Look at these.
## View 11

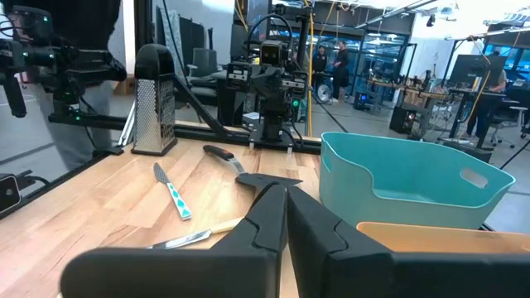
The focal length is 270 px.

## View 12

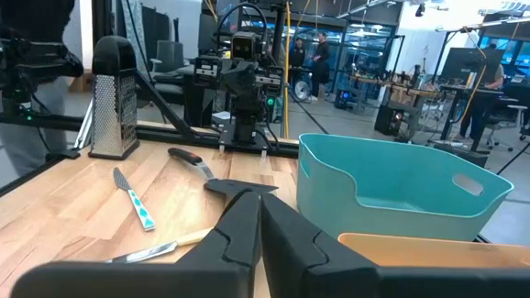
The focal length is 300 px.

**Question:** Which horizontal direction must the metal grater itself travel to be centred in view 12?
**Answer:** Right.

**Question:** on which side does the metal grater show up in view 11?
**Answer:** Left.

